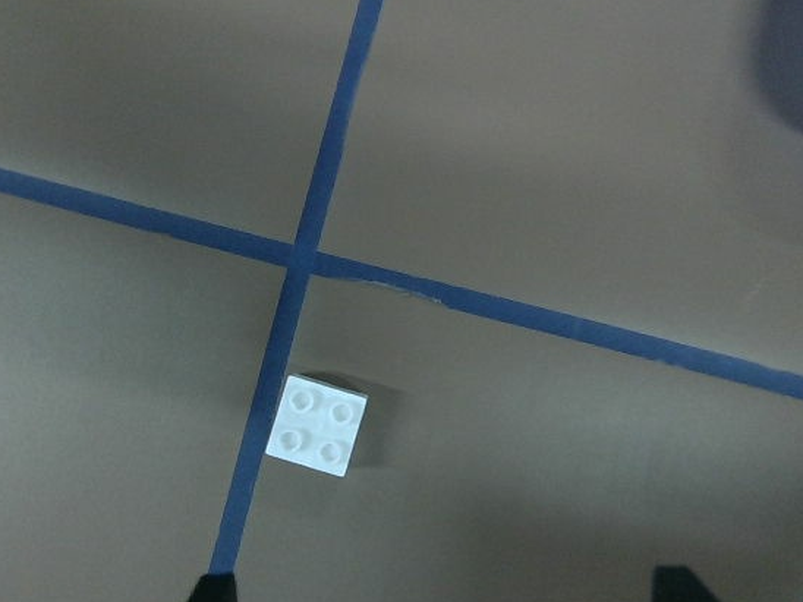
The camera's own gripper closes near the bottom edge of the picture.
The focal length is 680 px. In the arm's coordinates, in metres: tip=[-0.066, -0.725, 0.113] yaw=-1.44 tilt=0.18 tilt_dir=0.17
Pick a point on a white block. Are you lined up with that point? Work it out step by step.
White block: pixel (317, 422)
Going straight down, the gripper lands at: (423, 502)
Error right in the image ~ -0.041 m
Error up in the image ~ 0.034 m
Image right, in the arm's axes = (cos(yaw), sin(yaw)) = (cos(-1.44), sin(-1.44)) = (0.130, -0.991)
Image up, in the arm's axes = (-sin(yaw), cos(yaw)) = (0.991, 0.130)
Move = error right * image right + error up * image up = -0.041 * (0.130, -0.991) + 0.034 * (0.991, 0.130) = (0.028, 0.045) m
Target = tip + move = (-0.066, -0.725) + (0.028, 0.045) = (-0.038, -0.680) m
Distance to move = sqrt(0.028**2 + 0.045**2) = 0.053 m
Lined up (within 0.02 m)? 0.053 >= 0.02, so no
